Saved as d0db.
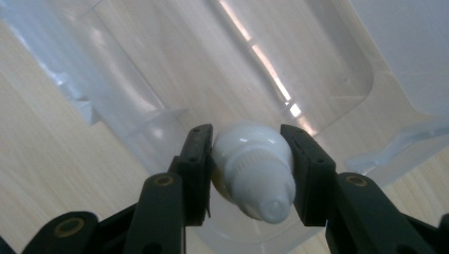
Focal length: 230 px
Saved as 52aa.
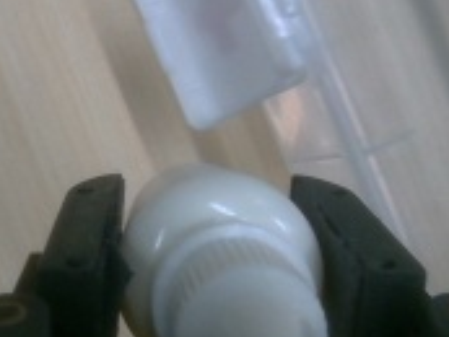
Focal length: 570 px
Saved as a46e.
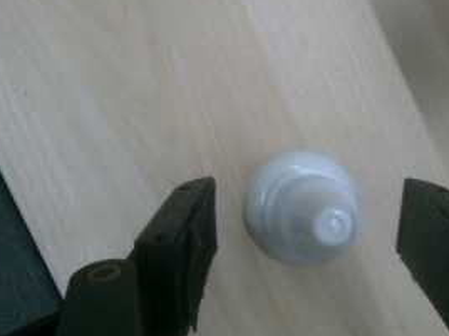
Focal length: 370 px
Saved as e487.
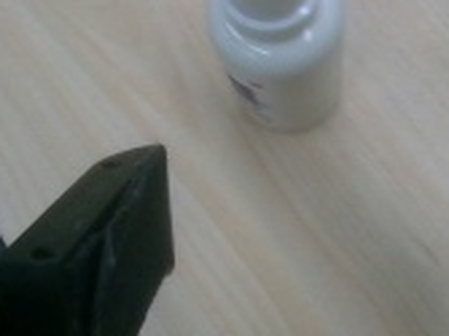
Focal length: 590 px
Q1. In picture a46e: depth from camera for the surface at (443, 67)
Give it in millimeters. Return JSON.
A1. {"value_mm": 136}

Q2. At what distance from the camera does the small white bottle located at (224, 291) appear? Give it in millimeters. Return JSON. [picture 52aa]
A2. {"value_mm": 70}

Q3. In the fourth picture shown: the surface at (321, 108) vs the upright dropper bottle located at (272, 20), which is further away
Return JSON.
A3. {"value": "surface at (321, 108)"}

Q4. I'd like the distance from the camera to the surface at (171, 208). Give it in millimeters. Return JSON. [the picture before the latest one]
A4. {"value_mm": 86}

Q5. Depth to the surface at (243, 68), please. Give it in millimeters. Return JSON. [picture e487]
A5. {"value_mm": 127}

